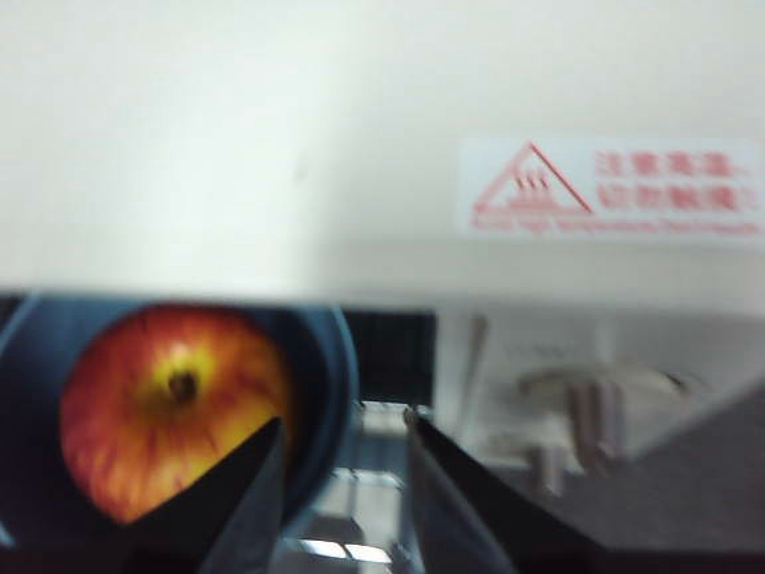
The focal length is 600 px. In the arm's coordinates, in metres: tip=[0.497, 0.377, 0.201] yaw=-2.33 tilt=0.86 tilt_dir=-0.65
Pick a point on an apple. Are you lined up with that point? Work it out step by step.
Apple: at (169, 405)
Going straight down, the gripper lands at: (385, 527)
Gap right in the picture ≈ -0.055 m
Gap up in the picture ≈ 0.018 m
Picture right, in the arm's axes = (cos(yaw), sin(yaw)) = (cos(-2.33), sin(-2.33)) = (-0.688, -0.725)
Picture up, in the arm's axes = (-sin(yaw), cos(yaw)) = (0.725, -0.688)
Move = gap right × picture right + gap up × picture up = -0.055 × (-0.688, -0.725) + 0.018 × (0.725, -0.688) = (0.051, 0.027) m
Goal = tip + move = (0.497, 0.377) + (0.051, 0.027) = (0.548, 0.404) m
Length of the move = √(0.051² + 0.027²) = 0.058 m
Lined up (within 0.02 m)? 0.058 ≥ 0.02, so no
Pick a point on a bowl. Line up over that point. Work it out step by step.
Bowl: at (15, 425)
Going straight down, the gripper lands at: (385, 527)
Gap right in the picture ≈ -0.114 m
Gap up in the picture ≈ 0.019 m
Picture right, in the arm's axes = (cos(yaw), sin(yaw)) = (cos(-2.33), sin(-2.33)) = (-0.688, -0.725)
Picture up, in the arm's axes = (-sin(yaw), cos(yaw)) = (0.725, -0.688)
Move = gap right × picture right + gap up × picture up = -0.114 × (-0.688, -0.725) + 0.019 × (0.725, -0.688) = (0.092, 0.070) m
Goal = tip + move = (0.497, 0.377) + (0.092, 0.070) = (0.589, 0.447) m
Length of the move = √(0.092² + 0.070²) = 0.116 m
Lined up to begin with (within 0.02 m)? 0.116 ≥ 0.02, so no
